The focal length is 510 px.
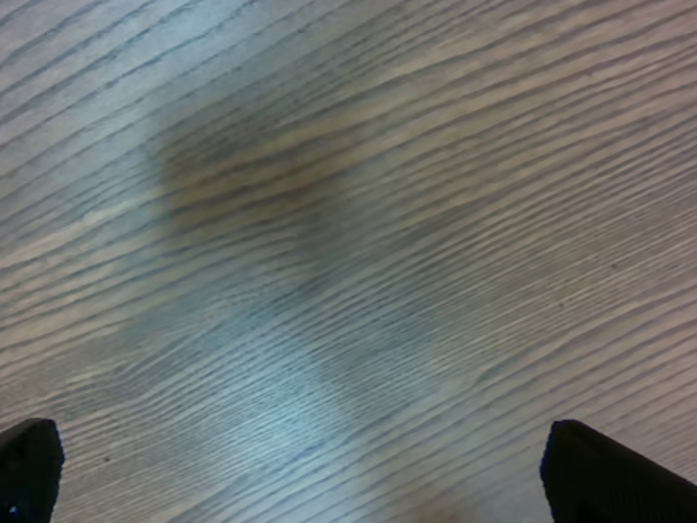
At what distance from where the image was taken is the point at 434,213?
0.25m

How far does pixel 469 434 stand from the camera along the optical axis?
29.9cm

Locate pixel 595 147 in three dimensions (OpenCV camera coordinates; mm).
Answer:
(118, -55, 257)

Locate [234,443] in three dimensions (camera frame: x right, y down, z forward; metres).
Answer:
(-0.062, 0.098, 0.268)

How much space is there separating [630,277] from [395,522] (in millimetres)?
193

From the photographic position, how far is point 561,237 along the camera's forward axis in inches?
10.60

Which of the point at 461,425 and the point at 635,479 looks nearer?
the point at 635,479

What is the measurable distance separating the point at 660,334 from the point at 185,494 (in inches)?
10.99

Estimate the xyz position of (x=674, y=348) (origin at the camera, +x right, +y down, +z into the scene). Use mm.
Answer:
(183, 49, 308)

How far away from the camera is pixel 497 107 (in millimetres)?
240

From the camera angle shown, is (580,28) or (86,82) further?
(580,28)

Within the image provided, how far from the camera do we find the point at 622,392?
0.31 m

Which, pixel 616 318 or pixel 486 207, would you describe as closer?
pixel 486 207

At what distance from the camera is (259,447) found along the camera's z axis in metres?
0.27

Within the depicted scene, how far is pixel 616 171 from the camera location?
264 millimetres

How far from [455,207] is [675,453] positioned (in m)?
0.23

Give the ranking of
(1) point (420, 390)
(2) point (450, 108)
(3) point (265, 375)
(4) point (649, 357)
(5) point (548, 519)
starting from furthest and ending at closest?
(5) point (548, 519) → (4) point (649, 357) → (1) point (420, 390) → (3) point (265, 375) → (2) point (450, 108)

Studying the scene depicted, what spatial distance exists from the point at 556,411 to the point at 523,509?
72mm

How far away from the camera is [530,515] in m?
0.33

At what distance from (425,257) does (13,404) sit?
218 mm

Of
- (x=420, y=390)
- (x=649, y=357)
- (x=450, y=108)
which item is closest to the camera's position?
(x=450, y=108)

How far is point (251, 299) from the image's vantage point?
24.4 cm

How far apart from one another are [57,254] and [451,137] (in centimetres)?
18.8
